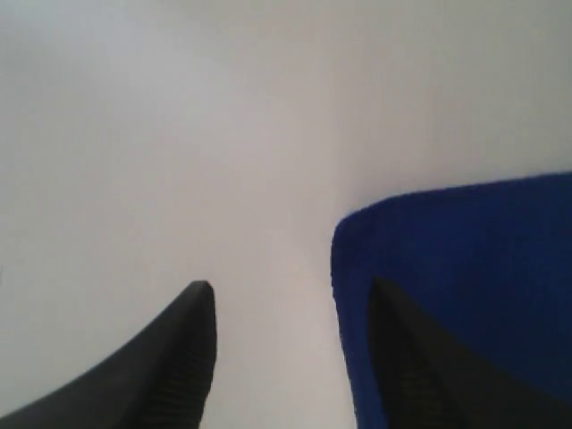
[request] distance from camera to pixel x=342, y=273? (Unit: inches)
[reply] 7.0in.
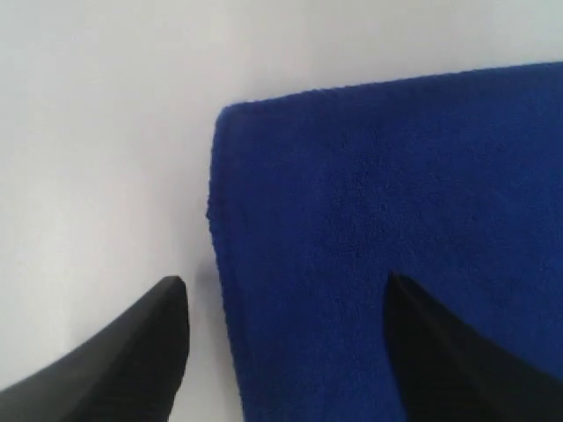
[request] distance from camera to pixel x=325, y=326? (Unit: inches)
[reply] 5.7in.
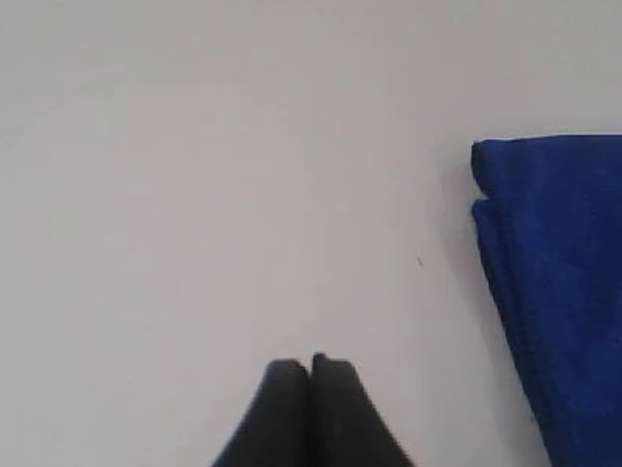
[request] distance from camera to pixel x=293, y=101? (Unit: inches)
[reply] 18.3in.
